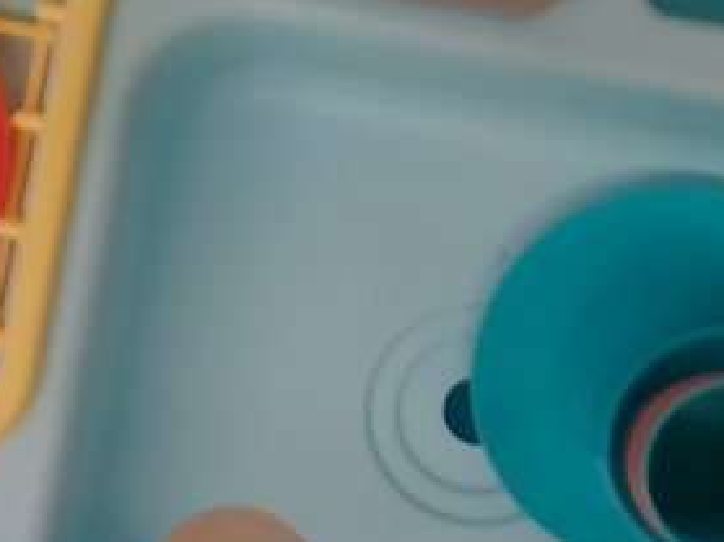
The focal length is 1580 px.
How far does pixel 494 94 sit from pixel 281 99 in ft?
0.185

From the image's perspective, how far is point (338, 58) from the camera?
39.1 cm

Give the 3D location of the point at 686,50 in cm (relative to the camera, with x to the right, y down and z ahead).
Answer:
(7.2, -4.9, 36.1)

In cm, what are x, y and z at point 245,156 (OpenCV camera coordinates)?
(-3.1, -3.0, 42.0)

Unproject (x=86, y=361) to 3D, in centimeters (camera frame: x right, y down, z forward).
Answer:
(-6.5, 2.1, 36.9)

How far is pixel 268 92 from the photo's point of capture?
418 mm

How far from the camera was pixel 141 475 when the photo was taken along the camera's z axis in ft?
1.379

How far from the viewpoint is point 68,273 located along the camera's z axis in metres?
0.358

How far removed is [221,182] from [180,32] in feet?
0.223

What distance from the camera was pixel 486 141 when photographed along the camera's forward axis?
422mm

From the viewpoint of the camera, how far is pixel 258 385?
0.423 meters

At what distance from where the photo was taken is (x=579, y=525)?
416mm

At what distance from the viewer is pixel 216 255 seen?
421 millimetres

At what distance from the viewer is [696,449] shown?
1.333 ft

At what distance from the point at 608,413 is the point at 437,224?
0.241ft

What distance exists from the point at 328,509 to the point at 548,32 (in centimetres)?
14.4

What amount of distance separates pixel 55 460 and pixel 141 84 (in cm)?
9.0

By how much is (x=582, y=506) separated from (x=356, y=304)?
0.078m
